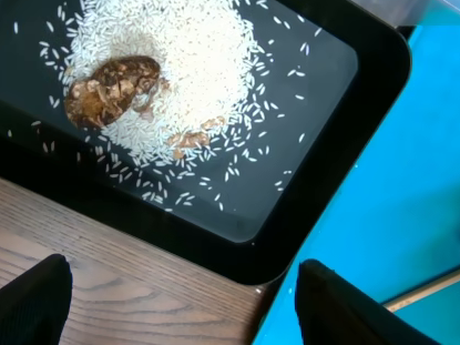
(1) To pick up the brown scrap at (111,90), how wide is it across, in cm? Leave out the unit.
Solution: 3.0
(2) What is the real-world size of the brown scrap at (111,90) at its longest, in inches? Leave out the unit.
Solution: 2.6
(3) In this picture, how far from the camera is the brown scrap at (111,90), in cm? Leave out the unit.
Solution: 22.1
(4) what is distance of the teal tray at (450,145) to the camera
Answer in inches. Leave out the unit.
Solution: 10.6
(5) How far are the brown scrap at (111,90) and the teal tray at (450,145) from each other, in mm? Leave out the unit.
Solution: 253
